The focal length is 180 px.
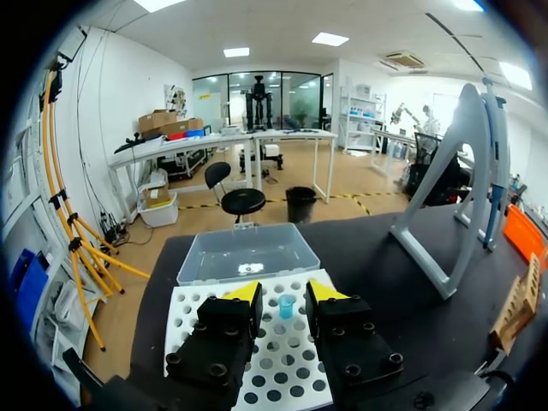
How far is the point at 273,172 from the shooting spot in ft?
9.204

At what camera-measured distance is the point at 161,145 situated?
1.283 meters

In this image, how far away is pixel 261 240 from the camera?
24.0cm

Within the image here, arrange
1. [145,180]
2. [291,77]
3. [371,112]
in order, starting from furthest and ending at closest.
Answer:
[291,77] > [371,112] > [145,180]

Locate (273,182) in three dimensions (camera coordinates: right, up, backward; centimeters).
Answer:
(-12.9, 43.2, -245.1)

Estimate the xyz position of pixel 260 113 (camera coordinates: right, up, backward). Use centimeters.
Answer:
(-35.4, 160.1, -255.1)

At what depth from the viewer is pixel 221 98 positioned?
4.440 meters

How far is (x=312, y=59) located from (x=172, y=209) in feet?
16.677

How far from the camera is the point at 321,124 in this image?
17.311 feet

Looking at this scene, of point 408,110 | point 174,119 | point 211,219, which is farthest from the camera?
point 174,119

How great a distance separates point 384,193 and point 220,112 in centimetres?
496.6

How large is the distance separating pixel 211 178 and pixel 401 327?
119.7cm

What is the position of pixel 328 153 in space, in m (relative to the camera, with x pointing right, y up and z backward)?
(1.022, 1.375, -3.867)

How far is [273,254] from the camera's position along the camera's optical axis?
233mm

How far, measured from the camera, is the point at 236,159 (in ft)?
11.289

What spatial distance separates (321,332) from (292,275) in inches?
2.95

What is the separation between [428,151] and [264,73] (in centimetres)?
520.1

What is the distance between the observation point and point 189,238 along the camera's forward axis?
0.909 feet

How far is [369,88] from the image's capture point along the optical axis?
3381 mm

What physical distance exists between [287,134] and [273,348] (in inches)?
61.01

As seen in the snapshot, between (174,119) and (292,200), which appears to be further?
(174,119)

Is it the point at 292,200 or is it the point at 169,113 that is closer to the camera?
the point at 292,200

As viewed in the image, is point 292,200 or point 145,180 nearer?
point 292,200
